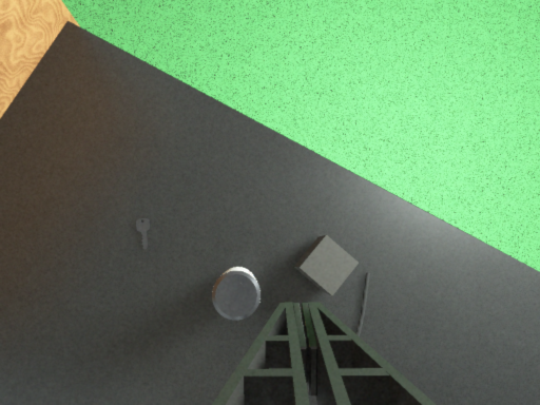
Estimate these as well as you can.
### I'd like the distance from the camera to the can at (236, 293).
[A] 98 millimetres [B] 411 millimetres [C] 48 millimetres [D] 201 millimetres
[B]

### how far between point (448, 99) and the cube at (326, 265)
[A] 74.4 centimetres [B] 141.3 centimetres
[B]

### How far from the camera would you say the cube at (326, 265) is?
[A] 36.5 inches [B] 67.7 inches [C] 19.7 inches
[C]

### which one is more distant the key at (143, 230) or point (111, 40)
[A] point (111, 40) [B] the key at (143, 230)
[A]

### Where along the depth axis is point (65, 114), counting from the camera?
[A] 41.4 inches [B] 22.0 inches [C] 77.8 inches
[B]

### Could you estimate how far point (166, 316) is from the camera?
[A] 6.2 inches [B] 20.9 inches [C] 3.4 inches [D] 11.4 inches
[B]

